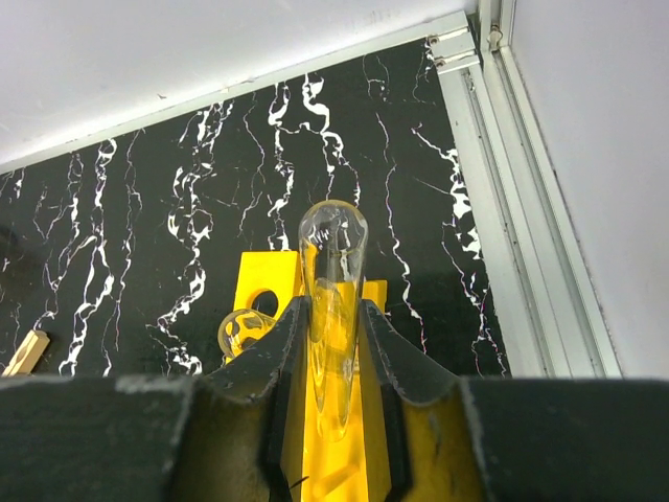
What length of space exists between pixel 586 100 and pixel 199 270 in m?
0.340

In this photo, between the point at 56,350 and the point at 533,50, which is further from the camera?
the point at 56,350

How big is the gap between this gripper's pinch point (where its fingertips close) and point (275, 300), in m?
0.111

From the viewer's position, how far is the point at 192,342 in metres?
0.359

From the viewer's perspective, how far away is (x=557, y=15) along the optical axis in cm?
29.2

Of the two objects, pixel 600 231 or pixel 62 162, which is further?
pixel 62 162

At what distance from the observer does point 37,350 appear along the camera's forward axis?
39.8 centimetres

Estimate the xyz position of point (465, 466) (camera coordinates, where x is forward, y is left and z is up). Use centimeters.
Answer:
(4.3, -1.3, -2.2)

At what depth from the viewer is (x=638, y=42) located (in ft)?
0.680

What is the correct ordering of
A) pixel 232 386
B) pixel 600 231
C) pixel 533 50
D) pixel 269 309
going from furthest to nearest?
pixel 533 50
pixel 600 231
pixel 269 309
pixel 232 386

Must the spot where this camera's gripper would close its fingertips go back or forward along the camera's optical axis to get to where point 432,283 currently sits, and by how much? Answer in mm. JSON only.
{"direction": "forward", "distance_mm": 164}

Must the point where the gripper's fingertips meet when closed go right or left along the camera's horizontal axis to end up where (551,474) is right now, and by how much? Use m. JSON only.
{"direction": "right", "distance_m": 0.017}

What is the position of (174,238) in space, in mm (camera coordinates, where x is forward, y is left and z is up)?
(402, 162, 16)

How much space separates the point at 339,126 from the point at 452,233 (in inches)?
5.98

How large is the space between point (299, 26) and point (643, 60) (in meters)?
0.306

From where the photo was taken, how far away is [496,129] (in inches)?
14.09

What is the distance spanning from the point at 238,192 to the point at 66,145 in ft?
0.887

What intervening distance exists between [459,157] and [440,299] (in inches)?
4.87

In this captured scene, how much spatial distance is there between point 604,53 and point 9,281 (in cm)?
58.7

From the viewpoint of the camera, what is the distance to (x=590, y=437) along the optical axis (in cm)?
3.1

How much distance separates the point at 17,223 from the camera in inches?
18.91

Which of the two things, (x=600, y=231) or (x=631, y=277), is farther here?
(x=600, y=231)

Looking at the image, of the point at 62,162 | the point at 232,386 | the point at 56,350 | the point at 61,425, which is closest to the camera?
the point at 61,425

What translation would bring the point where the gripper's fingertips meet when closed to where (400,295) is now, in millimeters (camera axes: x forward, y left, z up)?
(168, -50, -12)

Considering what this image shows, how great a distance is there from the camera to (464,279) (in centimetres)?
30.7

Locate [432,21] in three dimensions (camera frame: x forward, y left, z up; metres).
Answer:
(0.405, -0.093, 0.233)

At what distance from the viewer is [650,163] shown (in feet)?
0.723
